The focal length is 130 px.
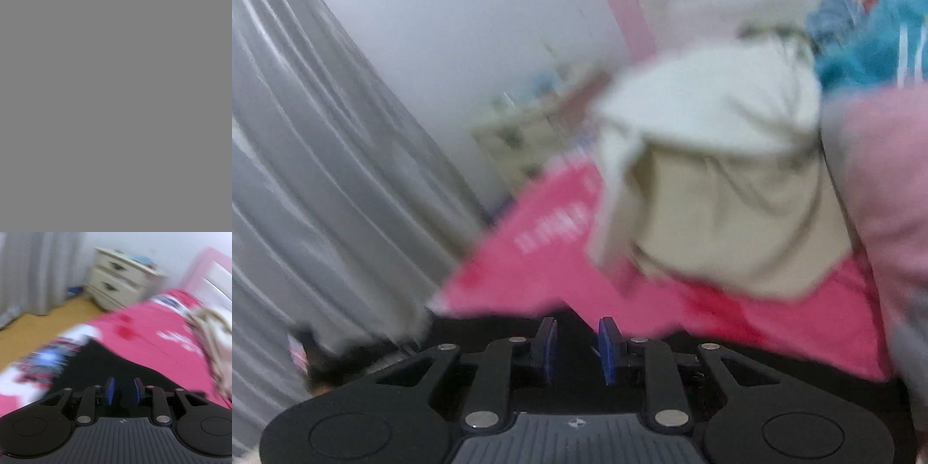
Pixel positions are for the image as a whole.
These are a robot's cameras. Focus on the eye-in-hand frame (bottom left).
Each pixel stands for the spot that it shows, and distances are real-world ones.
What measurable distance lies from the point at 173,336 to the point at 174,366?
0.120m

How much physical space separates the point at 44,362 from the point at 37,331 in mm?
765

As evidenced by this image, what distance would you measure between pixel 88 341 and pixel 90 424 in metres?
0.207

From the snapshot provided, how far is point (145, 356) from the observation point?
285 mm

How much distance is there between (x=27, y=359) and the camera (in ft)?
0.642

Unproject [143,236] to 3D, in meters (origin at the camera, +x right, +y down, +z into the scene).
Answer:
(0.247, -1.070, 0.936)

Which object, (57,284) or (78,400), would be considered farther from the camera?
(57,284)

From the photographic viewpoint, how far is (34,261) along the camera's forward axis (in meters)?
0.613

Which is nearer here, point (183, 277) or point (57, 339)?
point (57, 339)

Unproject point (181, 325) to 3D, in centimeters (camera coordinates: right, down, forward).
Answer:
(24.9, -8.6, 46.1)

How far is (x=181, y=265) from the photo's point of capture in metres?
0.903

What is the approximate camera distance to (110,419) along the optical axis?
6.3cm

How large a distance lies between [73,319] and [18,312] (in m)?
0.466

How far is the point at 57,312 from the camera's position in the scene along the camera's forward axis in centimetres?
99.2

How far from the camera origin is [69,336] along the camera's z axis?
0.256 metres

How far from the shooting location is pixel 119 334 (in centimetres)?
30.1

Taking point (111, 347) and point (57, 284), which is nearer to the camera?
point (111, 347)
